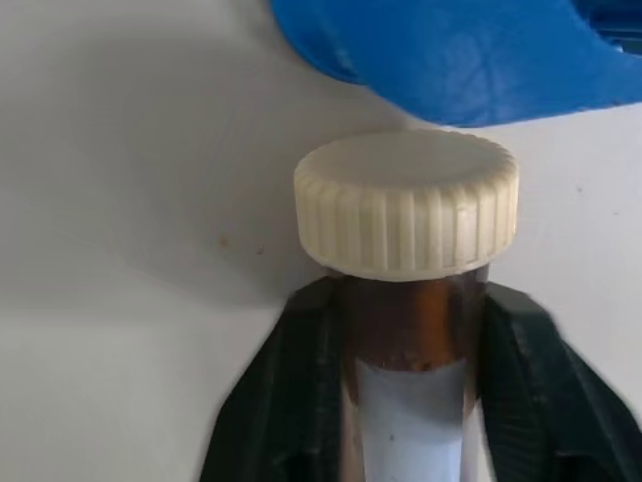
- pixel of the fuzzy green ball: can't see any fuzzy green ball
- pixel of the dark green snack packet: not in view
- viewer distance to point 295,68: 92 millimetres
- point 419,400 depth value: 84 millimetres
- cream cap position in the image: 403,204
